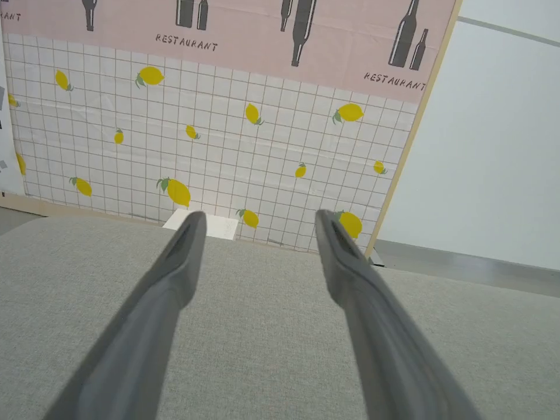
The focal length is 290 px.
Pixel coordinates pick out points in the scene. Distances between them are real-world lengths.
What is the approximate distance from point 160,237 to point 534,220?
55.11 inches

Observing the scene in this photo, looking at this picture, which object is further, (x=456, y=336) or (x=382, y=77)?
(x=382, y=77)

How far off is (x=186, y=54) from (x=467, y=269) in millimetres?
1352

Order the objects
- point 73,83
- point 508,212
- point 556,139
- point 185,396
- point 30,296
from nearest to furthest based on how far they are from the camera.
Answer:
point 185,396 → point 30,296 → point 73,83 → point 556,139 → point 508,212

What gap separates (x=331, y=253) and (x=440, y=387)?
0.041 m

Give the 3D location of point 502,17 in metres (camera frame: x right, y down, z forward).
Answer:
(0.686, -0.594, 0.891)

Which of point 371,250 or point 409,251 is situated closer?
point 371,250

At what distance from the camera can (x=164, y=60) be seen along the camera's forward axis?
29.49 inches

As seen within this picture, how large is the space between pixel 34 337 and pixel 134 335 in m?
0.271

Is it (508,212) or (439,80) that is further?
(508,212)

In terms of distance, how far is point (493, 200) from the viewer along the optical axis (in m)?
1.143

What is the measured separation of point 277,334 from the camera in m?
0.297

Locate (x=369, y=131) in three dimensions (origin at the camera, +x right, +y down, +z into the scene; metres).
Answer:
(0.257, -0.229, 0.848)

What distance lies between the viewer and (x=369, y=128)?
844mm

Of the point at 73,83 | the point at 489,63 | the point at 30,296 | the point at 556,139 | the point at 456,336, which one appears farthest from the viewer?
the point at 556,139

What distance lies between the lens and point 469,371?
311 mm

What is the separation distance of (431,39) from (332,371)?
841mm

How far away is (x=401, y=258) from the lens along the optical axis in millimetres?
1251

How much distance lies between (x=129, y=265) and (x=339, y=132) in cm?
68.9

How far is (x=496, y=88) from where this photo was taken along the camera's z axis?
38.48 inches

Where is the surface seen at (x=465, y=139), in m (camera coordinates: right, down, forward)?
(0.643, -0.249, 1.043)

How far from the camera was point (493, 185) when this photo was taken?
111.8 centimetres

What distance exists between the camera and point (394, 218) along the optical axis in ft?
3.829
